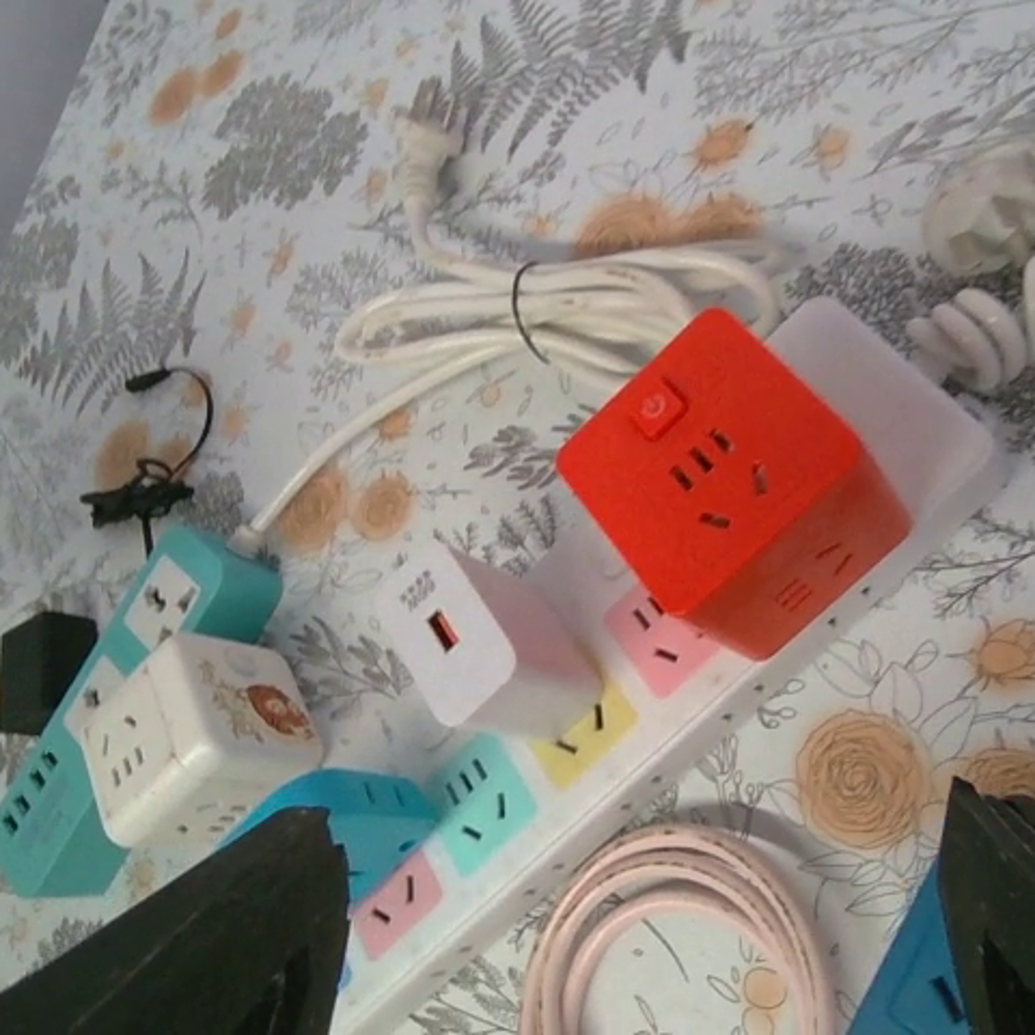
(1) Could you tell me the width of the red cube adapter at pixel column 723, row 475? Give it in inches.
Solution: 3.1
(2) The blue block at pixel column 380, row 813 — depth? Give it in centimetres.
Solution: 26.1
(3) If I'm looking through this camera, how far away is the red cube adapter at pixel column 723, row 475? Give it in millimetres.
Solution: 215
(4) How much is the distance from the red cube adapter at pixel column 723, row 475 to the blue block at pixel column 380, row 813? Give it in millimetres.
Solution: 139
